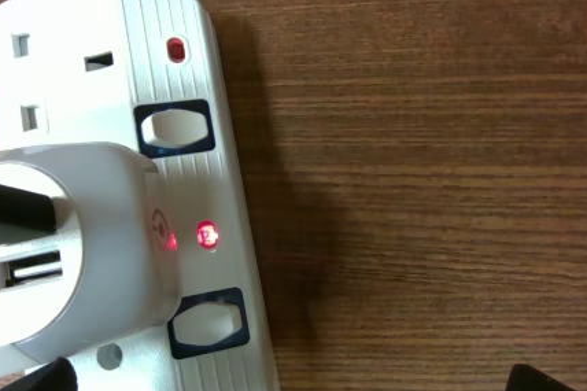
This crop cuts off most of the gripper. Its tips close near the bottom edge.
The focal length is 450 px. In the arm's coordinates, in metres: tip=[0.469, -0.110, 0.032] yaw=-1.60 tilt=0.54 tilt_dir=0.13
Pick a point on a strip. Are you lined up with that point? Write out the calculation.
Strip: pixel (221, 387)
Spot straight below the gripper: (302, 351)
Error right in the picture: about -0.020 m
Error up in the picture: about -0.007 m
Picture right, in the arm's axes = (cos(yaw), sin(yaw)) = (cos(-1.60), sin(-1.60)) = (-0.029, -1.000)
Picture up, in the arm's axes = (-sin(yaw), cos(yaw)) = (1.000, -0.029)
Move = error right * picture right + error up * picture up = -0.020 * (-0.029, -1.000) + (-0.007) * (1.000, -0.029) = (-0.006, 0.020) m
Goal = tip + move = (0.469, -0.110) + (-0.006, 0.020) = (0.463, -0.090) m
Length of the move = sqrt((-0.006)^2 + 0.020^2) = 0.021 m
Lined up (within 0.02 m)? 0.021 >= 0.02, so no
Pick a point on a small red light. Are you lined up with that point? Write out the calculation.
Small red light: pixel (207, 233)
Spot straight below the gripper: (302, 351)
Error right in the picture: about -0.025 m
Error up in the picture: about 0.033 m
Picture right, in the arm's axes = (cos(yaw), sin(yaw)) = (cos(-1.60), sin(-1.60)) = (-0.029, -1.000)
Picture up, in the arm's axes = (-sin(yaw), cos(yaw)) = (1.000, -0.029)
Move = error right * picture right + error up * picture up = -0.025 * (-0.029, -1.000) + 0.033 * (1.000, -0.029) = (0.034, 0.024) m
Goal = tip + move = (0.469, -0.110) + (0.034, 0.024) = (0.503, -0.086) m
Length of the move = sqrt(0.034^2 + 0.024^2) = 0.042 m
Lined up (within 0.02 m)? 0.042 >= 0.02, so no
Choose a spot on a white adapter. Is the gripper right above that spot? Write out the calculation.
White adapter: pixel (7, 273)
Spot straight below the gripper: (302, 351)
Error right in the picture: about -0.056 m
Error up in the picture: about 0.022 m
Picture right, in the arm's axes = (cos(yaw), sin(yaw)) = (cos(-1.60), sin(-1.60)) = (-0.029, -1.000)
Picture up, in the arm's axes = (-sin(yaw), cos(yaw)) = (1.000, -0.029)
Move = error right * picture right + error up * picture up = -0.056 * (-0.029, -1.000) + 0.022 * (1.000, -0.029) = (0.024, 0.055) m
Goal = tip + move = (0.469, -0.110) + (0.024, 0.055) = (0.493, -0.055) m
Length of the move = sqrt(0.024^2 + 0.055^2) = 0.060 m
Lined up (within 0.02 m)? 0.060 >= 0.02, so no
